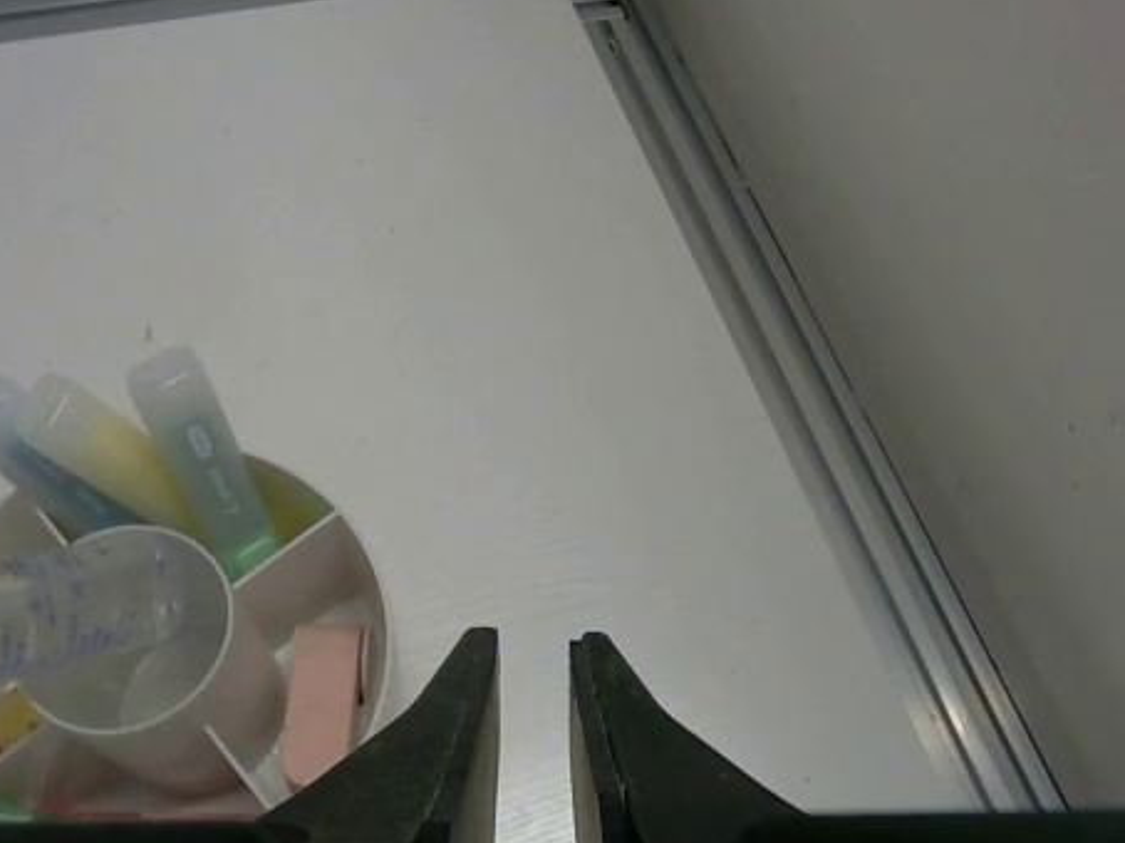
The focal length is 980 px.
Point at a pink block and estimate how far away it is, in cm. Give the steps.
Position in the image: (315, 695)
Opposite edges: (288, 703), (354, 711)
Size in the image = √((354 − 288)² + (711 − 703)²) = 66 px
Physical size ≈ 2.2 cm
Depth = focal length × physical size / size in the image = 980 × 2.2 / 66 = 32.7 cm
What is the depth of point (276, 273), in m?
0.47
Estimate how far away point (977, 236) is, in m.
0.40
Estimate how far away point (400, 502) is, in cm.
42.6
